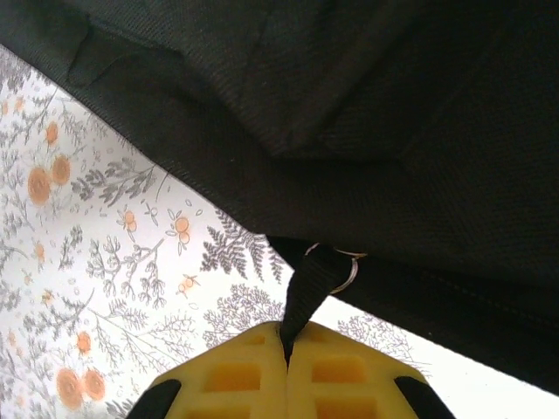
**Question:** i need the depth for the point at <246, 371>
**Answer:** Around 7.2 centimetres.

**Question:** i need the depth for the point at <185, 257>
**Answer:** Around 25.6 centimetres.

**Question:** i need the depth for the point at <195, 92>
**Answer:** Around 9.6 centimetres.

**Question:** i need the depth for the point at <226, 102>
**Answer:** Around 7.5 centimetres.

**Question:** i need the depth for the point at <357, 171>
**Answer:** Around 7.5 centimetres.

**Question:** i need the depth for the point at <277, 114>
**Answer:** Around 6.9 centimetres.

